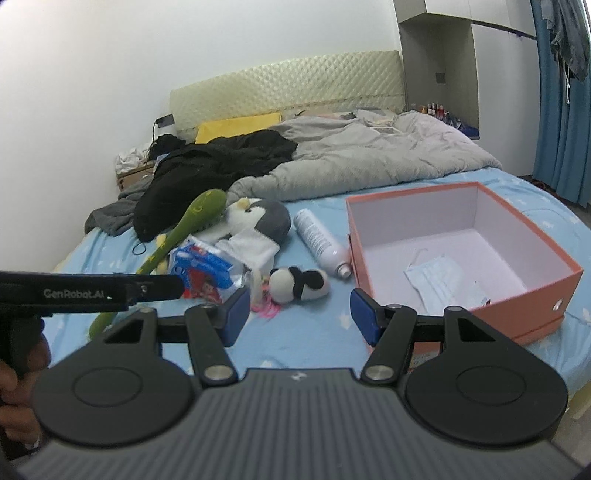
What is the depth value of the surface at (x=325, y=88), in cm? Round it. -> Roughly 182 centimetres
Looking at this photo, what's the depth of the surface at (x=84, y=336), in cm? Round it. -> Roughly 42 centimetres
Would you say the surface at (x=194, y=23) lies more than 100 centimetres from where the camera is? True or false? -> True
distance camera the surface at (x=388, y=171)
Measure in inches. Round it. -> Roughly 30 inches
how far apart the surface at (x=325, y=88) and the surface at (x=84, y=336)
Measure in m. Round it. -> Roughly 2.00 metres
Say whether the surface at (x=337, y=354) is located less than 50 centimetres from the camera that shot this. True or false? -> True
